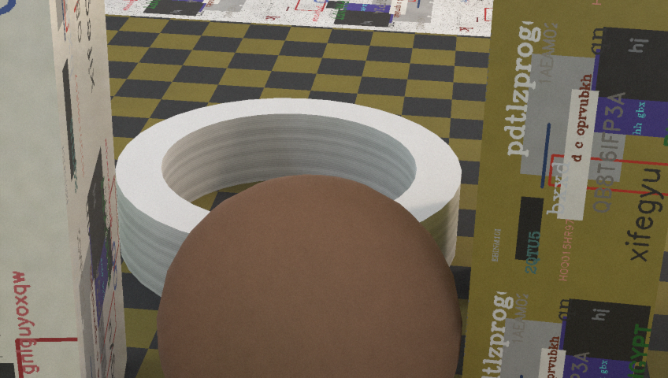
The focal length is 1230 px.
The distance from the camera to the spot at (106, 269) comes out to 0.274 metres.
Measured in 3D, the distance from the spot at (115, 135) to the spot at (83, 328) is 0.213 metres.
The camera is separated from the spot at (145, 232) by 0.340 metres.
